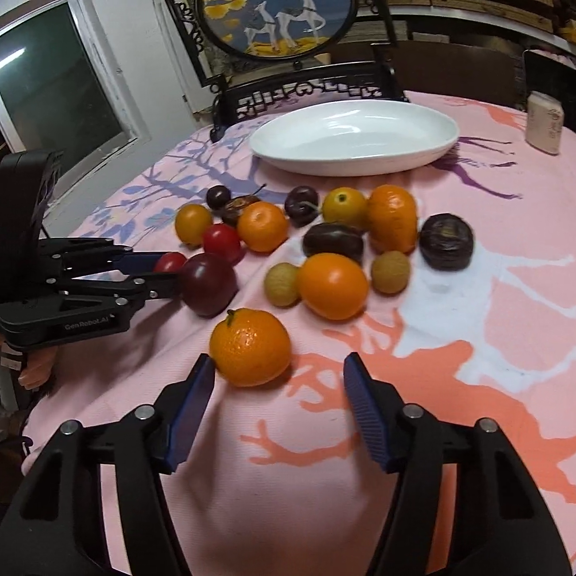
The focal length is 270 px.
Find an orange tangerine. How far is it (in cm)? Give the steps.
Location: (251, 347)
Endpoints: (237, 309), (261, 384)
Size in the image = √((261 − 237)² + (384 − 309)²) = 79 px
Physical size ≈ 3.7 cm
Depth = focal length × physical size / size in the image = 270 × 3.7 / 79 = 12.6 cm
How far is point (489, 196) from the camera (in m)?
0.185
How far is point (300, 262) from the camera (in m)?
0.189
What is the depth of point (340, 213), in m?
0.177
